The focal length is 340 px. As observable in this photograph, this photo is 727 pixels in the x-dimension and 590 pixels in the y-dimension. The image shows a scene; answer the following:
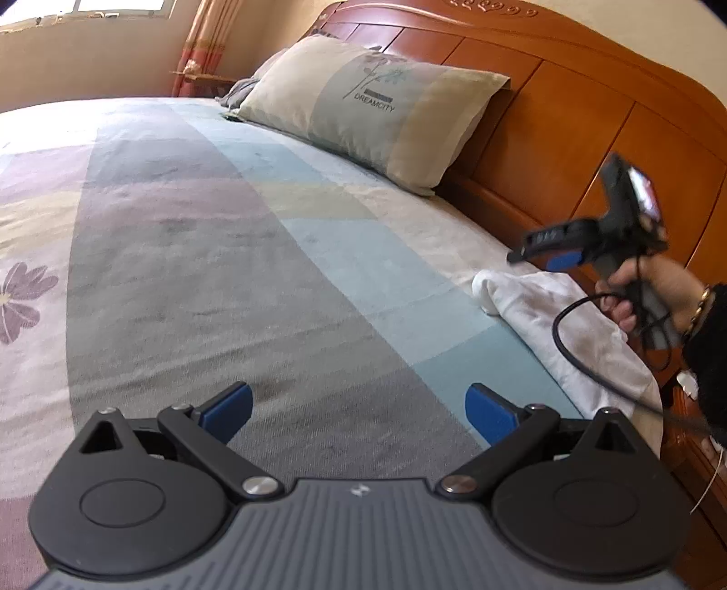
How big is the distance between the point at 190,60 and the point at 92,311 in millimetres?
2024

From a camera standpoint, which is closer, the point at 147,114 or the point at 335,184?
the point at 335,184

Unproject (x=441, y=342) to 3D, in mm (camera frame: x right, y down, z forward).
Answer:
(76, 37, 307)

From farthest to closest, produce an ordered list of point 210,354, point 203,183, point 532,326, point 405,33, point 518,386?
point 405,33, point 203,183, point 532,326, point 518,386, point 210,354

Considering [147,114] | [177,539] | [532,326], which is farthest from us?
[147,114]

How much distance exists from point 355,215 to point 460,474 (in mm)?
449

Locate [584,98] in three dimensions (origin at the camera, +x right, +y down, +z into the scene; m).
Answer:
(0.502, -0.459, 0.521)

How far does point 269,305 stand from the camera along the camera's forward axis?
0.877 feet

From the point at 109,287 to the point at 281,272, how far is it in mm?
158

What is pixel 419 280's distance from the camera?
1.281 feet

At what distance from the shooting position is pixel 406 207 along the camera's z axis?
59.3cm

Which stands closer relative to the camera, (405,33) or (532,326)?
(532,326)

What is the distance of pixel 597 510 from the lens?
4.3 centimetres

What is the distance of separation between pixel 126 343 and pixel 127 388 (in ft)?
0.122

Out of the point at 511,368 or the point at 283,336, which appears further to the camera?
the point at 511,368

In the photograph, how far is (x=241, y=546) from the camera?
4.3cm

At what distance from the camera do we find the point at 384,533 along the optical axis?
4.7cm

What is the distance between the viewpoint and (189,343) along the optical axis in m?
0.208

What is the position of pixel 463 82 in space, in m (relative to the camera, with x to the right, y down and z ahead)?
(0.229, -0.489, 0.604)

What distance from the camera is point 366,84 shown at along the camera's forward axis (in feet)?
2.156

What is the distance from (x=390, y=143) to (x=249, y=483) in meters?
0.709

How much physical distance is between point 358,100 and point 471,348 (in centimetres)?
62.3

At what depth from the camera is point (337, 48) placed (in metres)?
0.732
